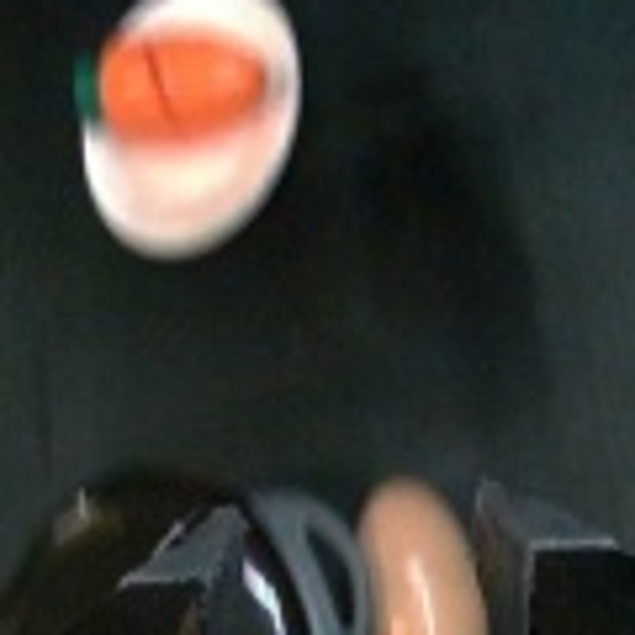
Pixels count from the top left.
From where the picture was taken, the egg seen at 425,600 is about 26 centimetres away.
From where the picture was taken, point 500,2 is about 39 centimetres away.
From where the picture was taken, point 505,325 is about 34 centimetres away.
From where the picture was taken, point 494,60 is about 38 centimetres away.
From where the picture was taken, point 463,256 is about 35 centimetres away.
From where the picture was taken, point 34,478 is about 36 centimetres away.
